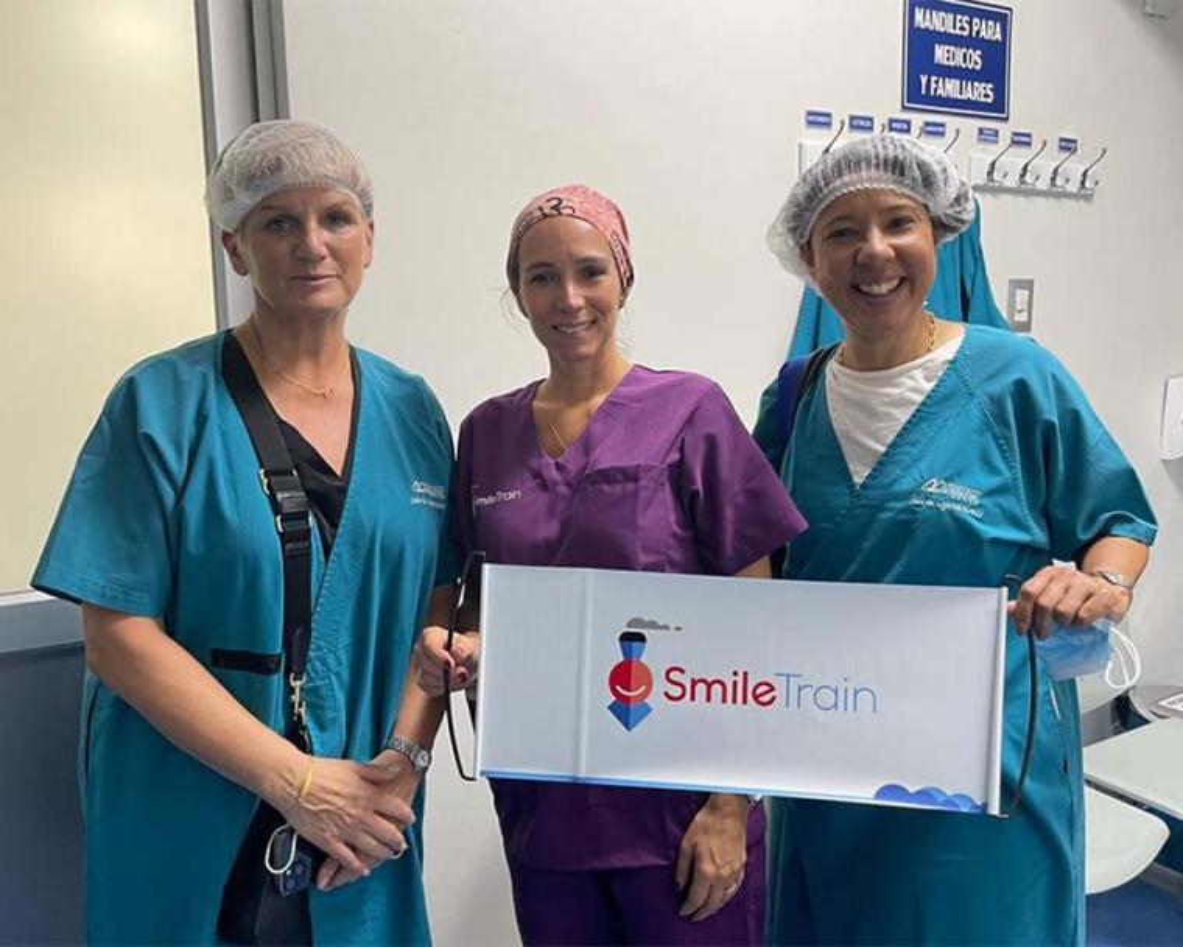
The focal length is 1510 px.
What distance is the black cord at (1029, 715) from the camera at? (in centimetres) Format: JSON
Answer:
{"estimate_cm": 181.3}
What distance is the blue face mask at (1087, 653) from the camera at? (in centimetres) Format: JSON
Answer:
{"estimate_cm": 180.6}
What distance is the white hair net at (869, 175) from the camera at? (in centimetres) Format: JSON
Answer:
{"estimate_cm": 191.2}
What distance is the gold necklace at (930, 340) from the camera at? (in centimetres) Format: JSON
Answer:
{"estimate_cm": 197.9}
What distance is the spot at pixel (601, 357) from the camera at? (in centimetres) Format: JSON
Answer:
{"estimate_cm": 192.7}
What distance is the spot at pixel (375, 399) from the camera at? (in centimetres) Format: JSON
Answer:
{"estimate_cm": 191.8}
